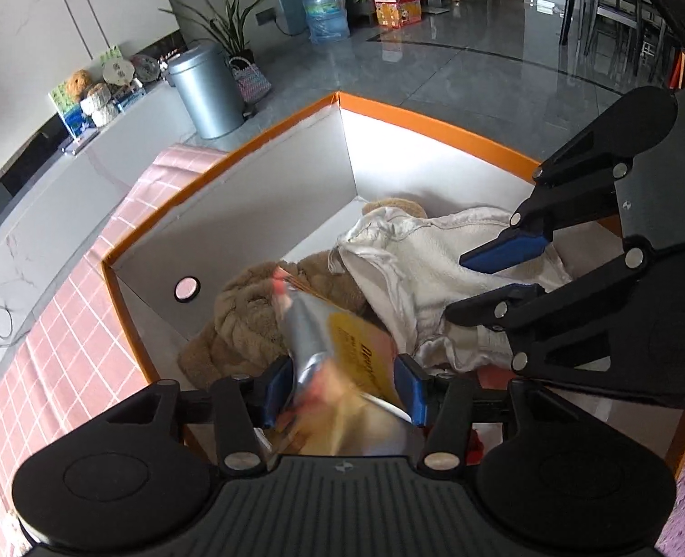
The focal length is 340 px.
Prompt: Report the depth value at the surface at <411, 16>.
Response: About 185 cm.

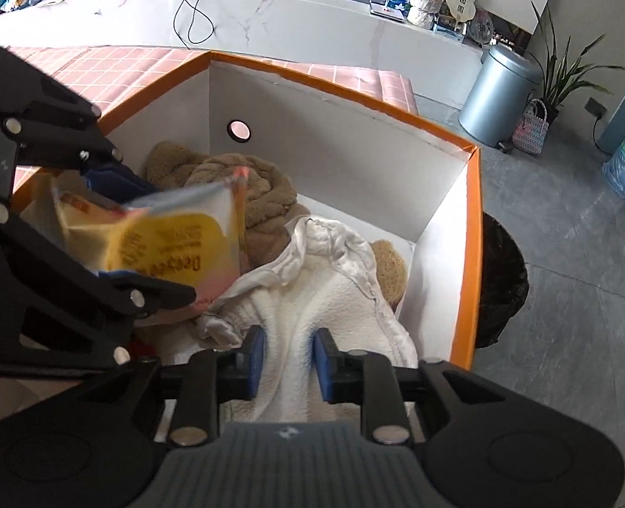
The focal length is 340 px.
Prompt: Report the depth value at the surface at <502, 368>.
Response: About 71 cm.

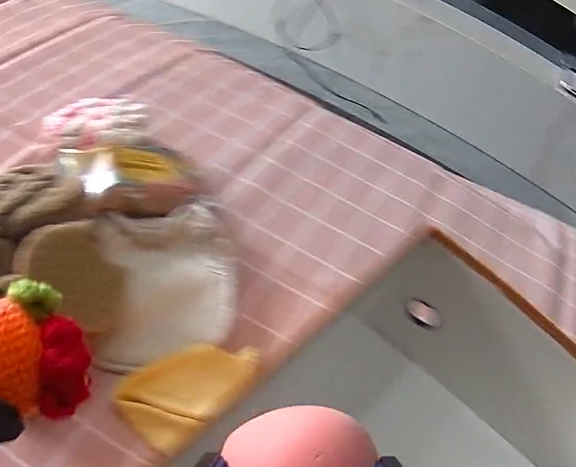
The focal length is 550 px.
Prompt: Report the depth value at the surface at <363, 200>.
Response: About 56 cm.

